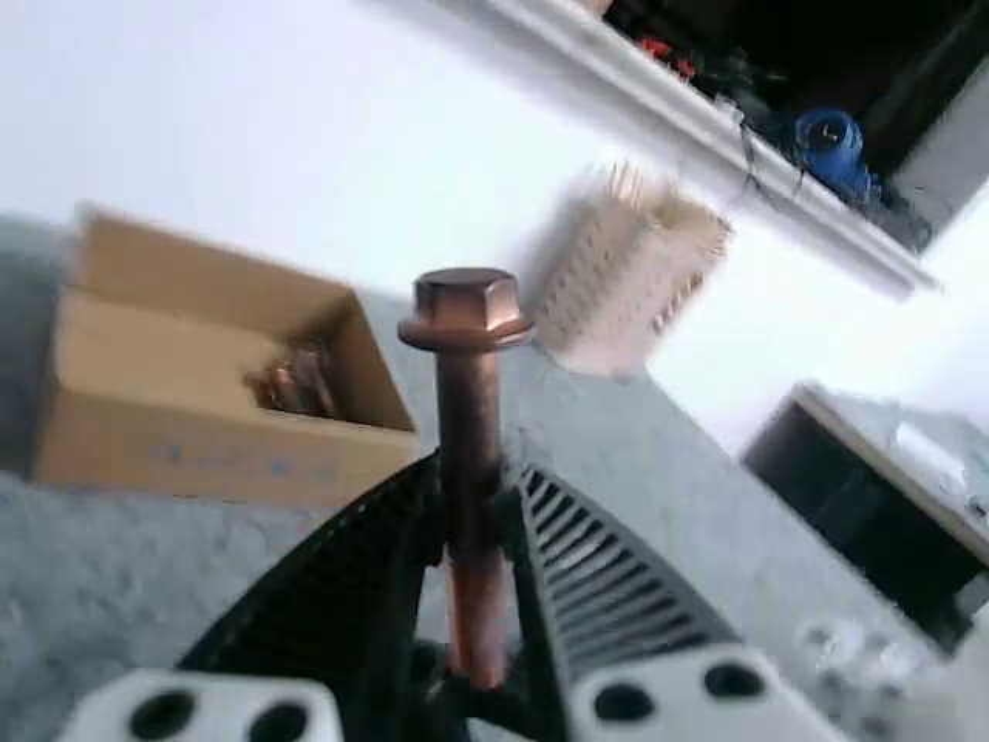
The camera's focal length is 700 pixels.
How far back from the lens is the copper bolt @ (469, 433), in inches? ~4.6in
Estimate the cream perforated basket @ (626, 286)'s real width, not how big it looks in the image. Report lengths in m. ~0.116m
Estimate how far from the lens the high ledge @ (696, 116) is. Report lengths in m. ~0.545m
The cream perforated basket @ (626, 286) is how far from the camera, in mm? ~571mm
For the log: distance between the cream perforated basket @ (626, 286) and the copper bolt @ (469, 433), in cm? ~47.3cm
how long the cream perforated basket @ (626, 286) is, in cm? ~17.8cm
